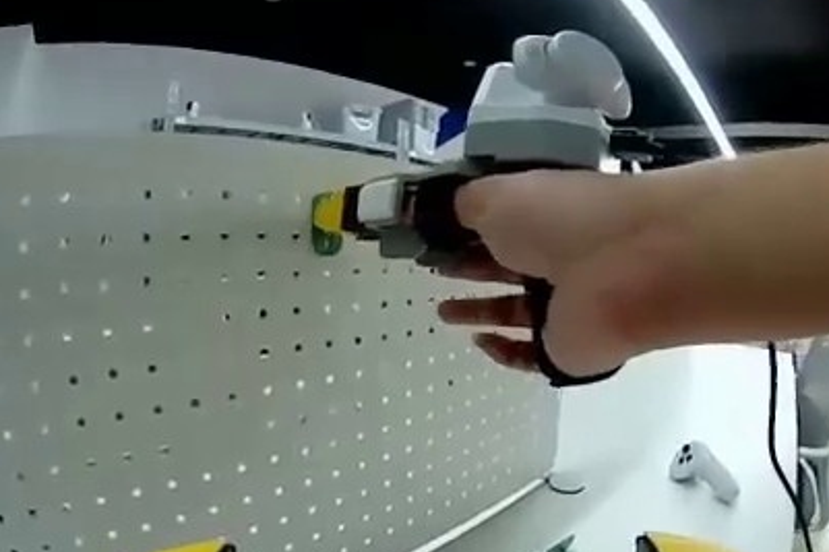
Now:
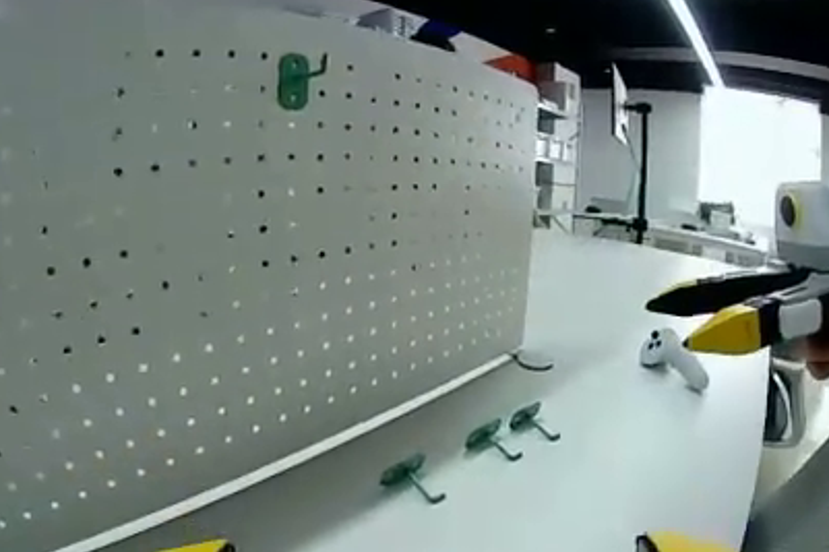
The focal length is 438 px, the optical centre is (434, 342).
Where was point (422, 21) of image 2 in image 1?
[443, 111]
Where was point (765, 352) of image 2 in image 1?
[792, 446]
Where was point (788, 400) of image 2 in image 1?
[816, 485]
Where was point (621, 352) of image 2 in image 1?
[651, 468]
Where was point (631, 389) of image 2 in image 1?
[663, 508]
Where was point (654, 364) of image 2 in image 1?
[684, 479]
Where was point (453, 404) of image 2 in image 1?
[489, 539]
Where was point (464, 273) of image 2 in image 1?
[499, 408]
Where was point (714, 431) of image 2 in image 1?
[744, 546]
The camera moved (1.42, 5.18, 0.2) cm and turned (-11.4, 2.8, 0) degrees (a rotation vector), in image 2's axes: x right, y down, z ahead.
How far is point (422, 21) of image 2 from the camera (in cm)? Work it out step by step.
Same point in image 1: (443, 111)
Lens distortion: too large to triangulate
Estimated depth: about 314.4 cm
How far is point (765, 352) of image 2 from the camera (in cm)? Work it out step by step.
Same point in image 1: (792, 446)
Lens distortion: too large to triangulate
Estimated depth: about 63.7 cm
